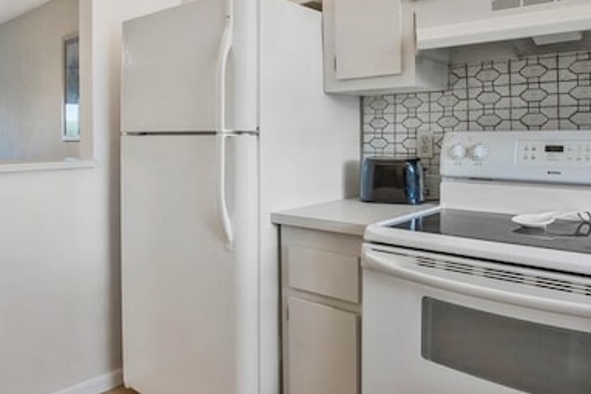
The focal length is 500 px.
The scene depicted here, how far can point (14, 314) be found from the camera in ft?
6.23

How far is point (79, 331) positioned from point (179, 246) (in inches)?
29.0

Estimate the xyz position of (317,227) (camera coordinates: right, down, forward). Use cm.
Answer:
(6, 9, 161)

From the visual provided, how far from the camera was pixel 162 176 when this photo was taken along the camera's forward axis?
183 cm

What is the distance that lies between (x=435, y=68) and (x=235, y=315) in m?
1.14

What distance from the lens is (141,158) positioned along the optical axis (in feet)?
6.24

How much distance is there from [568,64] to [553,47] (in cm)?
9

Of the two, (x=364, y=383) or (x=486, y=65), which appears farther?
(x=486, y=65)

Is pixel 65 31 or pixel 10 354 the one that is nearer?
pixel 10 354

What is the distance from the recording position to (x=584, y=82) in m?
1.75

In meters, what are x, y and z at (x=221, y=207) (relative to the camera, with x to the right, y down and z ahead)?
(-0.25, 0.03, 1.62)

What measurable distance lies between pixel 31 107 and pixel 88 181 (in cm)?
235

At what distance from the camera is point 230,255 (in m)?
1.65

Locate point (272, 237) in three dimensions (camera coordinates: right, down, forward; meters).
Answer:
(-0.09, 0.13, 1.71)

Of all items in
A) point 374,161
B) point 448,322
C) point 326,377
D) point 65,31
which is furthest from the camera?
point 65,31

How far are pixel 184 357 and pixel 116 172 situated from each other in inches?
35.5

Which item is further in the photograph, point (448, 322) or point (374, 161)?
point (374, 161)

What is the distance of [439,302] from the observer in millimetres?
1340

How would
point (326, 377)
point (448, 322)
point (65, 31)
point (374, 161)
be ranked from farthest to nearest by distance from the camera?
point (65, 31)
point (374, 161)
point (326, 377)
point (448, 322)

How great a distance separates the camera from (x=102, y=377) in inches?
87.3

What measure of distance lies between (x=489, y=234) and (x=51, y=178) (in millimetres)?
1632

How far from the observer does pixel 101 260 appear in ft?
7.21

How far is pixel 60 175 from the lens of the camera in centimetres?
201
